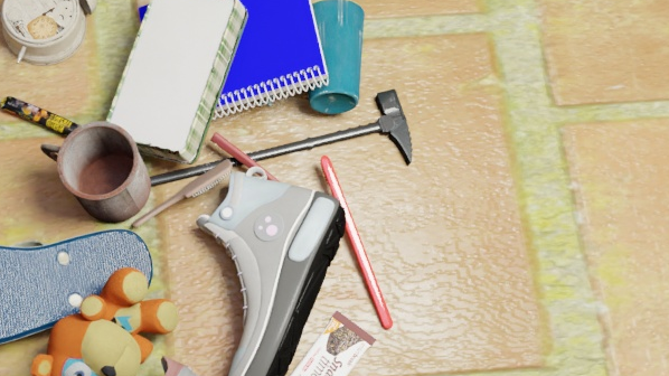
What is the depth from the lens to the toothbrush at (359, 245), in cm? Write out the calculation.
Opposite edges: (322, 156), (389, 329)
Real size parallel to the image plane ≈ 21.5 cm
Size in the image = √((389 − 322)² + (329 − 156)²) = 186 px
Focal length ≈ 1030 px
Distance from the camera = focal length × real size / size in the image = 1030 × 21.5 / 186 = 119.1 cm
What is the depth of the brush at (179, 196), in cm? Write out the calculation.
Opposite edges: (135, 228), (232, 163)
Real size parallel to the image plane ≈ 13.5 cm
Size in the image = √((232 − 135)² + (228 − 163)²) = 117 px
Distance from the camera = focal length × real size / size in the image = 1030 × 13.5 / 117 = 118.8 cm
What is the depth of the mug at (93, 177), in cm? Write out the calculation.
Opposite edges: (82, 125), (126, 220)
Real size parallel to the image plane ≈ 11.8 cm
Size in the image = √((126 − 82)² + (220 − 125)²) = 105 px
Distance from the camera = focal length × real size / size in the image = 1030 × 11.8 / 105 = 115.8 cm
